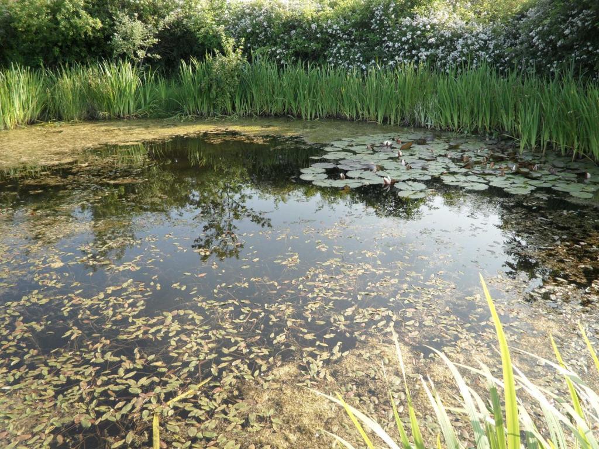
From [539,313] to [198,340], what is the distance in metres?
1.51

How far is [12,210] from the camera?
10.8ft

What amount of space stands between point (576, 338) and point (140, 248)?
2.29 meters

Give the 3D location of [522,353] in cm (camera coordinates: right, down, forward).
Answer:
(86, 50, 170)

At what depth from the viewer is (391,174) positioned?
4059mm

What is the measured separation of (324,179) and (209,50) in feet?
24.8

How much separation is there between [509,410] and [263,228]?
239cm

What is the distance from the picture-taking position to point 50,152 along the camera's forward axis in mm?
5109

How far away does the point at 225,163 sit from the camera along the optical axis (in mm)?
4699

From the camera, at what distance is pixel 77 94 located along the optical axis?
23.3ft

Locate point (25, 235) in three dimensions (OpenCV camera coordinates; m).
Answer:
(-1.77, 0.07, 2.82)

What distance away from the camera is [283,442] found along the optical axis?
1.34 metres

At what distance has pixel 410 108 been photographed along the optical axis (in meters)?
6.26

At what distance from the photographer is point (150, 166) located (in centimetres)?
455

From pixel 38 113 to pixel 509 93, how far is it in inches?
269

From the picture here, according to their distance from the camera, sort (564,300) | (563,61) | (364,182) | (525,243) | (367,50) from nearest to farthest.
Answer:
(564,300), (525,243), (364,182), (563,61), (367,50)

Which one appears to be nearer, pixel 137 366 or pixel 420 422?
pixel 420 422

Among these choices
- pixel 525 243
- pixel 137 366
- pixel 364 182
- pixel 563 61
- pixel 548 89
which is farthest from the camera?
pixel 563 61

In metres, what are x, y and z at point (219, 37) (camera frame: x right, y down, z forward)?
(-1.79, -4.19, 9.80)

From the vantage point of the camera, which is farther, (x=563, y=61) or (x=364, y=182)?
(x=563, y=61)

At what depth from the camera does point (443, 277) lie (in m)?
2.28

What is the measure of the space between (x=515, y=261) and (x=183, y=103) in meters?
6.62

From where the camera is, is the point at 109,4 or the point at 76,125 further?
the point at 109,4
